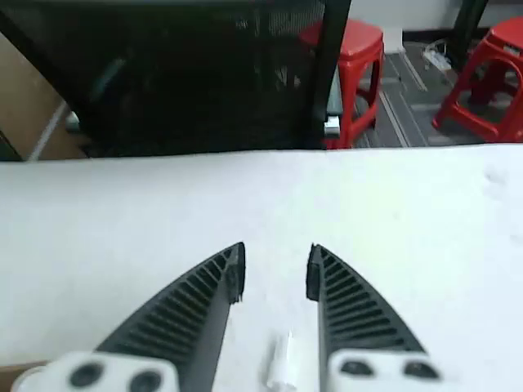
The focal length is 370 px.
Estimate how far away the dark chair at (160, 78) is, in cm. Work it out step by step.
Actual size ≈ 44.2 cm
Opposite edges: (46, 78), (332, 78)
Apparent size = 332 - 46 = 286 px
Distance from the camera = focal length × actual size / apparent size = 370 × 44.2 / 286 = 57.2 cm
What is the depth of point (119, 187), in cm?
43.6
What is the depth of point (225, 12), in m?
0.43
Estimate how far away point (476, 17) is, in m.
1.92
